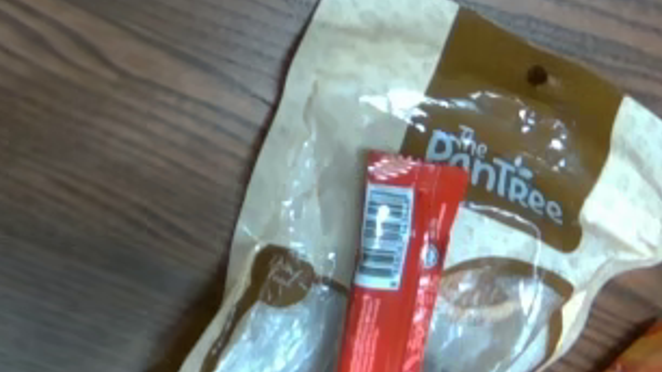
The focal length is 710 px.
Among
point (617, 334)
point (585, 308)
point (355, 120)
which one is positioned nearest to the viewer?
point (355, 120)

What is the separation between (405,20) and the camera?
24.1 centimetres

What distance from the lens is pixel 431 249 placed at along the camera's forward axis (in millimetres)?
228

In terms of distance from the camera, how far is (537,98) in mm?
245

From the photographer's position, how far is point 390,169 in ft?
0.73

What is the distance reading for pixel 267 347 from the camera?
0.24 metres

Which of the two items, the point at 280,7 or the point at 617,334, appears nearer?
the point at 280,7

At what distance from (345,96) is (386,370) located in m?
0.09

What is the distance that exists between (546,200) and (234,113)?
110 millimetres

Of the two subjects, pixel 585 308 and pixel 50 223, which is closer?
pixel 50 223

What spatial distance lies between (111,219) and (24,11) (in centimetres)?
7.3

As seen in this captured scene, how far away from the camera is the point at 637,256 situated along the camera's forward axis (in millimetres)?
257

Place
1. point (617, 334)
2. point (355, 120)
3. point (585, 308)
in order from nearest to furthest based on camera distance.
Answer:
point (355, 120)
point (585, 308)
point (617, 334)

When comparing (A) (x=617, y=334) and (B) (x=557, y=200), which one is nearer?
(B) (x=557, y=200)

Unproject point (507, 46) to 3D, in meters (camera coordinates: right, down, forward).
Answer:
(0.060, -0.048, 0.247)

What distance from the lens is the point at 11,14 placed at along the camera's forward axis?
222 mm

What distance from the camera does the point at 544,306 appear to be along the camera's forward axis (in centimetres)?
24.6

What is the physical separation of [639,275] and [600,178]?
58mm

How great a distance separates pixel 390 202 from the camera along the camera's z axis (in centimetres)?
22.1

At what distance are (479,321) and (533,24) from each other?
0.349 ft

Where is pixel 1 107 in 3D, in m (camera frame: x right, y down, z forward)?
(-0.109, -0.026, 0.226)

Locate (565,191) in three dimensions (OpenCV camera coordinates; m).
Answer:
(0.080, 0.002, 0.245)

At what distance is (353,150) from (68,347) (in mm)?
123
